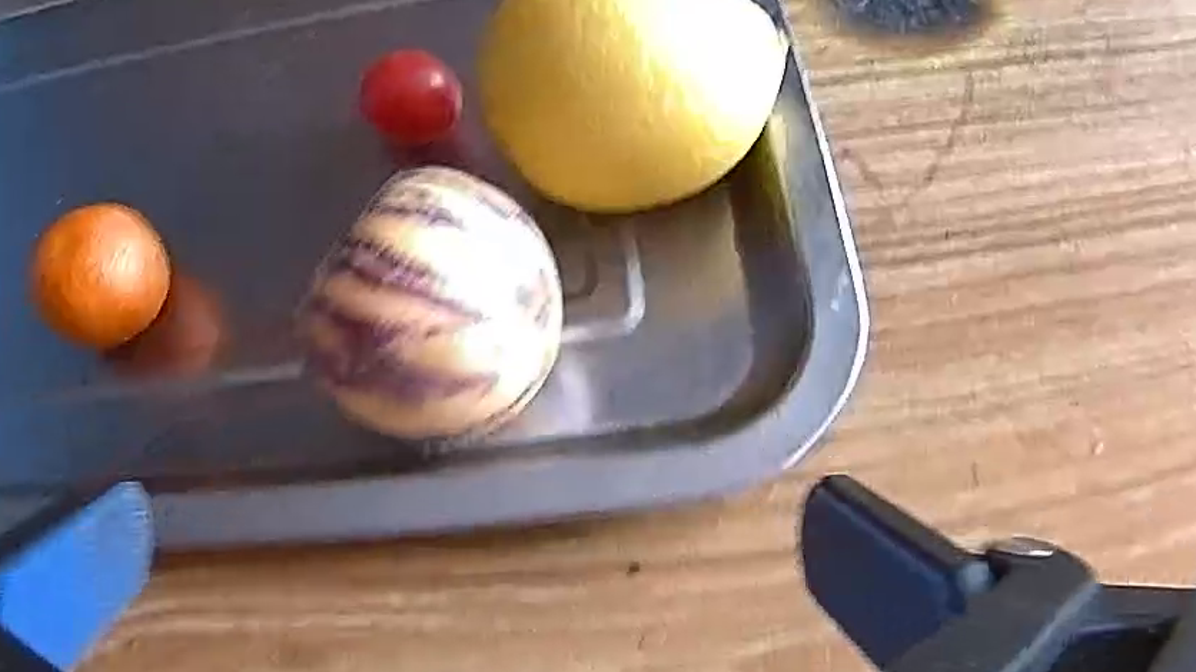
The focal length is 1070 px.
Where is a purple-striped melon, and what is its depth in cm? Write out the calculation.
Position in the image: (431, 305)
Edges: (357, 424), (521, 209)
Apparent size = √((521 − 357)² + (424 − 209)²) = 270 px
Actual size ≈ 5.0 cm
Depth = focal length × actual size / apparent size = 1070 × 5.0 / 270 = 19.8 cm
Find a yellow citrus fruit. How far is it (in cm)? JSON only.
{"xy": [631, 79], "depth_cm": 20.2}
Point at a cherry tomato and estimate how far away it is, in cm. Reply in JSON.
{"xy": [409, 97], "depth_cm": 25.0}
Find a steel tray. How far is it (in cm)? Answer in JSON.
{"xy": [120, 76], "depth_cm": 30.1}
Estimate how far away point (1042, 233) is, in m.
0.211
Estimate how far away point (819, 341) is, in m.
0.196
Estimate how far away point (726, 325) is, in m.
0.218
